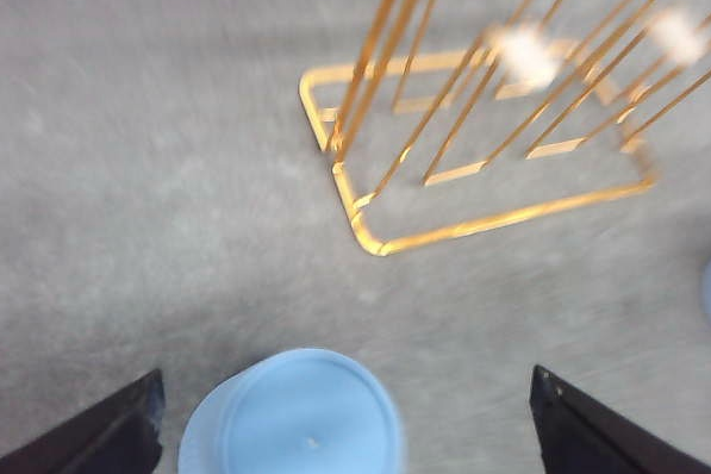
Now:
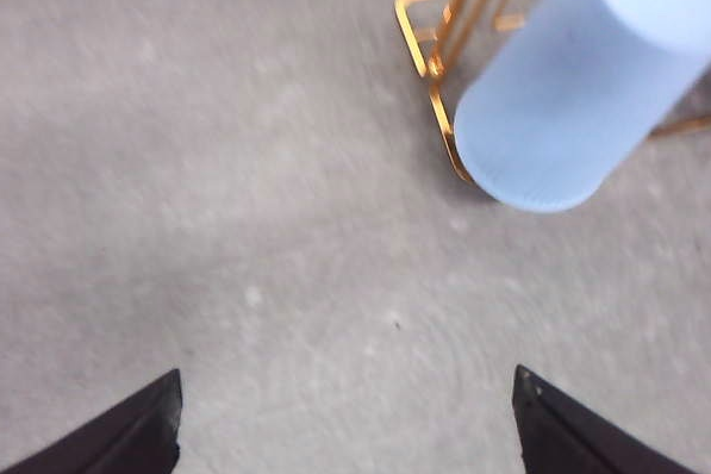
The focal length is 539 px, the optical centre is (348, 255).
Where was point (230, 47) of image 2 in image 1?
[126, 120]
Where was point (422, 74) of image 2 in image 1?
[323, 149]
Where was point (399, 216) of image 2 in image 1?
[305, 289]
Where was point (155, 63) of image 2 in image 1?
[41, 135]
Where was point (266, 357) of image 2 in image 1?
hidden
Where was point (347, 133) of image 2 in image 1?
[250, 207]
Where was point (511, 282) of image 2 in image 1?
[422, 356]
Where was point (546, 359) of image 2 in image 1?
[461, 436]
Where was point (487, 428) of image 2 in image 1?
out of view
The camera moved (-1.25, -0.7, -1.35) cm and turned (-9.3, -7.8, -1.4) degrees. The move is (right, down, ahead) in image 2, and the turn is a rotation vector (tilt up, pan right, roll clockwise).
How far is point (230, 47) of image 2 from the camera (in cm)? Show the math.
In image 1: (126, 120)
Lens distortion: small
Corrected for the turn = (126, 120) rotated by (9.3, 7.8, 1.4) degrees = (203, 26)
Shift in x = 203 − 230 = -27 px
Pixels from centre = 203 − 348 = -145 px
Depth = (focal length × move right − pixels from centre × move ahead) / shift = (539 × (-1.25) − (-145) × (-1.35)) / (-27) = (-673.75 − 195.75) / (-27) = -869.5 / (-27) = 32.2 cm
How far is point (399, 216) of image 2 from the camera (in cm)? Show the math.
In image 1: (305, 289)
Lens distortion: small
Corrected for the turn = (305, 289) rotated by (9.3, 7.8, 1.4) degrees = (379, 201)
Shift in x = 379 − 399 = -20 px
Pixels from centre = 379 − 348 = 31 px
Depth = (focal length × move right − pixels from centre × move ahead) / shift = (539 × (-1.25) − 31 × (-1.35)) / (-20) = (-673.75 − (-41.85)) / (-20) = -631.9 / (-20) = 31.6 cm
